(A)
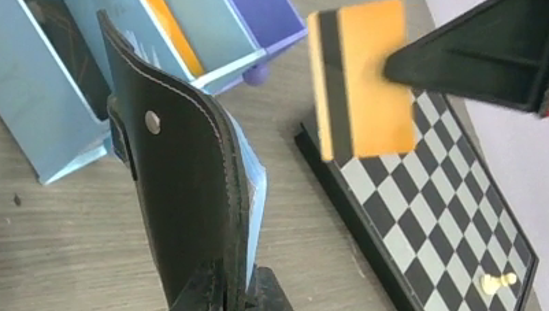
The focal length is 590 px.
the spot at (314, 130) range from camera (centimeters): 50
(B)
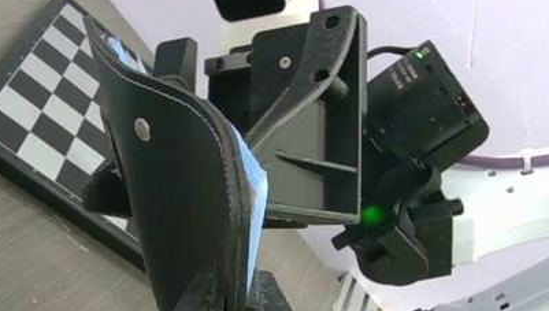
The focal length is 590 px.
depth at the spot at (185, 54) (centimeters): 31
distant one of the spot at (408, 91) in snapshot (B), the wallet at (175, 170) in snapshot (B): spot at (408, 91) in snapshot (B)
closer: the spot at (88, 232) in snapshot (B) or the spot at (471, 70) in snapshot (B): spot at (88, 232) in snapshot (B)
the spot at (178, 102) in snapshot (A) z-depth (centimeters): 14
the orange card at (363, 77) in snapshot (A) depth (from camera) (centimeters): 34
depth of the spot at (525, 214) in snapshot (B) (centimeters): 40
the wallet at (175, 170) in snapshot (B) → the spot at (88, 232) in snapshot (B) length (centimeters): 36
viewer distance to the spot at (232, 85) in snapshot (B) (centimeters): 32
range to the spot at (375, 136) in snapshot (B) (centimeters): 35
